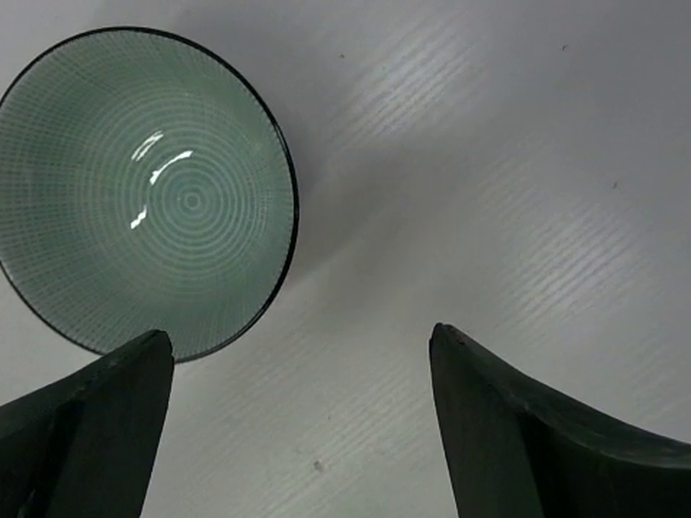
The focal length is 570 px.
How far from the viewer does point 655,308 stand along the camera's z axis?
0.786ft

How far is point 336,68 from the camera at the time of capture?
0.759 feet

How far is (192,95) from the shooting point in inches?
8.21

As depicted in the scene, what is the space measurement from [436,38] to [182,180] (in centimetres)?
11.7

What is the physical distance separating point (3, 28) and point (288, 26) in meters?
0.125

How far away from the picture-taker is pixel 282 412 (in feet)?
0.855

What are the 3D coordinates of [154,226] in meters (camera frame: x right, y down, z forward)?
(-0.079, -0.013, 0.233)

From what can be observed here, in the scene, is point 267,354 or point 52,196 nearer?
point 52,196

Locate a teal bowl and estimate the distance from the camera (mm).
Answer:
(138,192), 229 mm

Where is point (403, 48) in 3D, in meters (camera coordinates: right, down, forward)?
(0.023, -0.084, 0.228)

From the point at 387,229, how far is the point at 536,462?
169mm

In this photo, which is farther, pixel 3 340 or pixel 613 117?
pixel 3 340

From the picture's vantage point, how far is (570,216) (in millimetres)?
235

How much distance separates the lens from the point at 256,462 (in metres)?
0.266

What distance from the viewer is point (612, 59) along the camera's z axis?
22.3 cm

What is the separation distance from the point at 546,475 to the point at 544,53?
0.192 m

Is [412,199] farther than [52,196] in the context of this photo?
Yes

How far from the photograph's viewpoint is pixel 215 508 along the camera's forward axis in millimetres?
272
